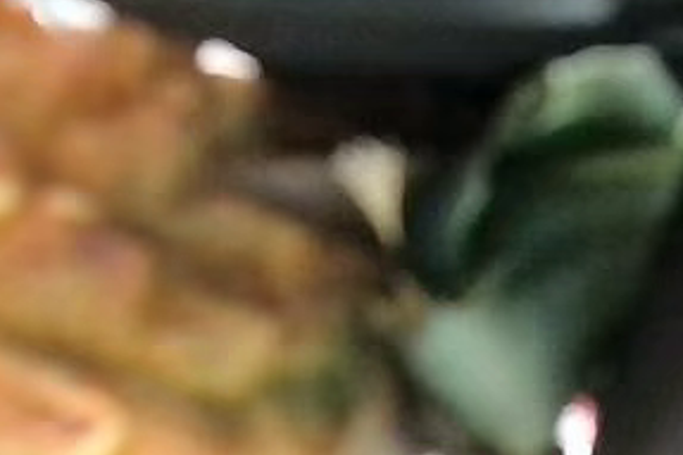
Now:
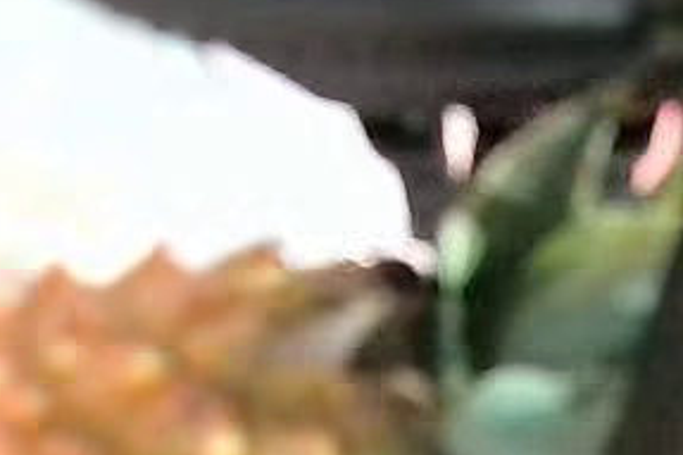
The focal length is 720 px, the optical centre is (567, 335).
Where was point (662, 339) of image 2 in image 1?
on the gripper
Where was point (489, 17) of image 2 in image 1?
on the gripper
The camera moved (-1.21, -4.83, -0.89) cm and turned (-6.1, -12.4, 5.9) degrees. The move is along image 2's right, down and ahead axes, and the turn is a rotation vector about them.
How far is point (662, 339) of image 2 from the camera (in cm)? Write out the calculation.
Match in image 1: it moves with the camera, so can't triangulate
Depth ≈ 6.5 cm
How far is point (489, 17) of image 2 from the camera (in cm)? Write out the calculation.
Match in image 1: it moves with the camera, so can't triangulate
Depth ≈ 5.1 cm
